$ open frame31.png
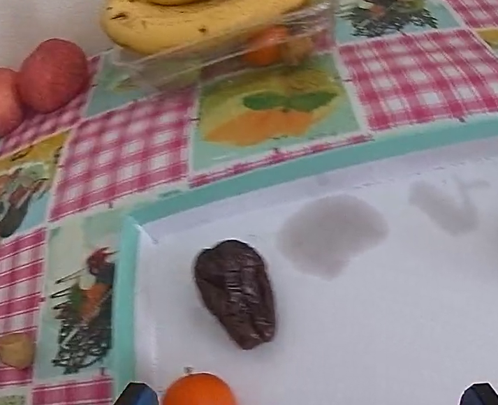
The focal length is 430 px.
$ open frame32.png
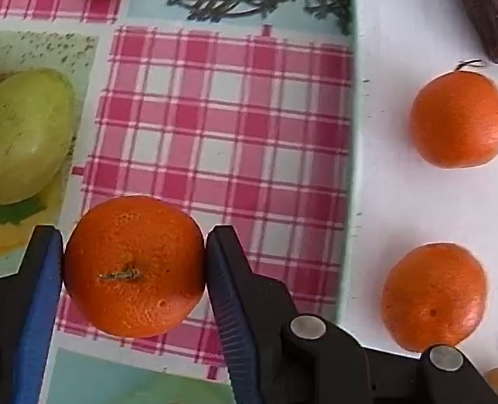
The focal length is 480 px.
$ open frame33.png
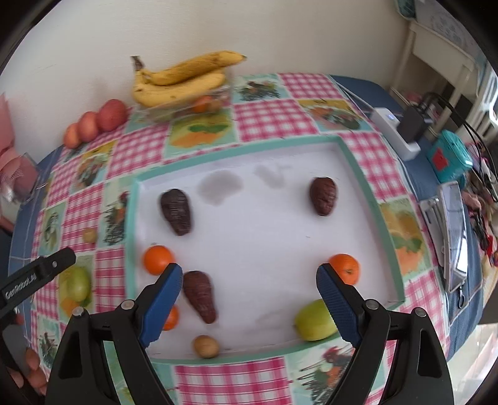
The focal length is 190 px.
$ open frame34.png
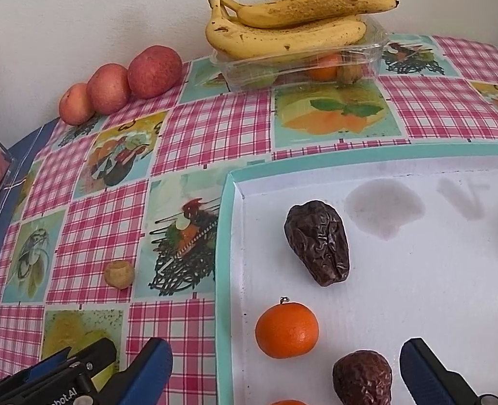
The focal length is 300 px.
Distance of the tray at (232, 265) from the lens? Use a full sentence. The estimated depth of the tray at (232, 265) from the camera is 200 mm.
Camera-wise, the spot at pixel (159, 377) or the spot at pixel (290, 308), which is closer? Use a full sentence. Of the spot at pixel (159, 377) and the spot at pixel (290, 308), nearest the camera position is the spot at pixel (159, 377).
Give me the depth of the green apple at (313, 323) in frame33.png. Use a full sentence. Measured from the camera, the green apple at (313, 323) in frame33.png is 139 mm away.
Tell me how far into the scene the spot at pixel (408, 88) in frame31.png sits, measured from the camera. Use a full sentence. The spot at pixel (408, 88) in frame31.png appears at a camera distance of 280 mm.
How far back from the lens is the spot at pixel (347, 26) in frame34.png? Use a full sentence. The estimated depth of the spot at pixel (347, 26) in frame34.png from the camera is 265 mm.
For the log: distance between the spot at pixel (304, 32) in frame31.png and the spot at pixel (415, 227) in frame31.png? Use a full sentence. The straight-line distance between the spot at pixel (304, 32) in frame31.png and the spot at pixel (415, 227) in frame31.png is 167 mm.
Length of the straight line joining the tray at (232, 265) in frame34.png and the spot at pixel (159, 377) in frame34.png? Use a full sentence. The tray at (232, 265) in frame34.png and the spot at pixel (159, 377) in frame34.png are 114 mm apart.
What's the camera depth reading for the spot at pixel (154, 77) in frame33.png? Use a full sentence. Looking through the camera, the spot at pixel (154, 77) in frame33.png is about 251 mm away.
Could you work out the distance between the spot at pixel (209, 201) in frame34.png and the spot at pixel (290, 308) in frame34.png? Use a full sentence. Going straight from the spot at pixel (209, 201) in frame34.png to the spot at pixel (290, 308) in frame34.png covers 129 mm.
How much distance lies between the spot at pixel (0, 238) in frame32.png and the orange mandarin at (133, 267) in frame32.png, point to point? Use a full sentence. Measured point to point, the spot at pixel (0, 238) in frame32.png and the orange mandarin at (133, 267) in frame32.png are 90 mm apart.
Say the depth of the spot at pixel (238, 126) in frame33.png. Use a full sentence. The image puts the spot at pixel (238, 126) in frame33.png at a depth of 281 mm.
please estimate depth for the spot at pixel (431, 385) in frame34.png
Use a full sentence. The spot at pixel (431, 385) in frame34.png lies at roughly 65 mm from the camera.
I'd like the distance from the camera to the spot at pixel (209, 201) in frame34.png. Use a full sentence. The spot at pixel (209, 201) in frame34.png is at a depth of 253 mm.
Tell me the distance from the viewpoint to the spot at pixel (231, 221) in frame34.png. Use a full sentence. The estimated depth of the spot at pixel (231, 221) in frame34.png from the camera is 216 mm.
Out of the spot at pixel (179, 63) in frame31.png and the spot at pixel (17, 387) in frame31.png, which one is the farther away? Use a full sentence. Given the spot at pixel (179, 63) in frame31.png and the spot at pixel (17, 387) in frame31.png, the farther one from the lens is the spot at pixel (179, 63) in frame31.png.
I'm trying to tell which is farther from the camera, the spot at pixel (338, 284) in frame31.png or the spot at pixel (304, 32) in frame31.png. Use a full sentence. Checking the spot at pixel (338, 284) in frame31.png against the spot at pixel (304, 32) in frame31.png, the farther from the camera turns out to be the spot at pixel (304, 32) in frame31.png.
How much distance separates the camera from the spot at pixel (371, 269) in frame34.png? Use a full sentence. The z-distance from the camera to the spot at pixel (371, 269) in frame34.png is 180 mm.
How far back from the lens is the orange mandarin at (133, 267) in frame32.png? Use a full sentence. The distance between the lens and the orange mandarin at (133, 267) in frame32.png is 109 mm.
